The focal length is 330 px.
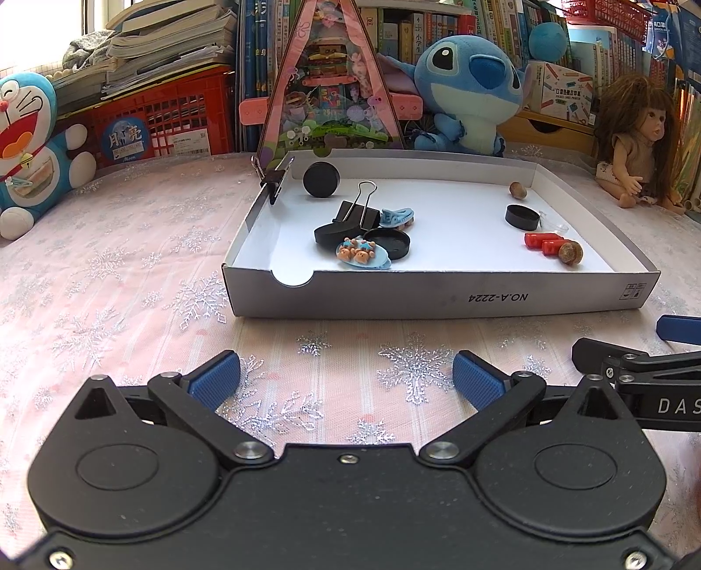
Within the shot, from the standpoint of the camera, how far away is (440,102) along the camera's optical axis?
0.35 metres

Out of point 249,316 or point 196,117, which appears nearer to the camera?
point 249,316

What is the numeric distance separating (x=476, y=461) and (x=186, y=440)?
6.0cm

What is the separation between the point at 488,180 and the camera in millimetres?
352

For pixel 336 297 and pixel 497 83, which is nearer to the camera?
pixel 336 297

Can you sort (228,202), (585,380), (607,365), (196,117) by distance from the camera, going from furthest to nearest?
(196,117), (228,202), (607,365), (585,380)

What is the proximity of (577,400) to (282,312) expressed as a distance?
145 millimetres

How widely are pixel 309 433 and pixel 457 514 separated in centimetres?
9.6

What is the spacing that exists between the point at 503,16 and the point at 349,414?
0.62 metres

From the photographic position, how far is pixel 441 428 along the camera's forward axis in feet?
0.42

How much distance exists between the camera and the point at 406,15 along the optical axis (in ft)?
1.25

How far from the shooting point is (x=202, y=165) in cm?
39.9

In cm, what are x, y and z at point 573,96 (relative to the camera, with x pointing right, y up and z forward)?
(39.4, 31.5, 40.5)

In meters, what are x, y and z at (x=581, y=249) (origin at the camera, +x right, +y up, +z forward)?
(0.187, 0.022, 0.215)

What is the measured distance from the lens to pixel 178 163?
41.1 centimetres

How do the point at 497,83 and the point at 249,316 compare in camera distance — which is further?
the point at 497,83

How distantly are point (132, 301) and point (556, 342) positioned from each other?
0.888 feet

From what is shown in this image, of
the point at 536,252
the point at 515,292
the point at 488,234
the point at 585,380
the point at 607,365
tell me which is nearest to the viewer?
the point at 585,380

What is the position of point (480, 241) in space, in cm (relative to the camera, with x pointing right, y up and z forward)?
(10.6, 2.8, 24.7)

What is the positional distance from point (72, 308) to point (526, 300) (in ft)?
1.01

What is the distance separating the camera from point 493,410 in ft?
0.24

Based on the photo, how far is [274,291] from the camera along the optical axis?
0.539ft

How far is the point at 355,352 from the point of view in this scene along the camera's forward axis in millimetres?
162
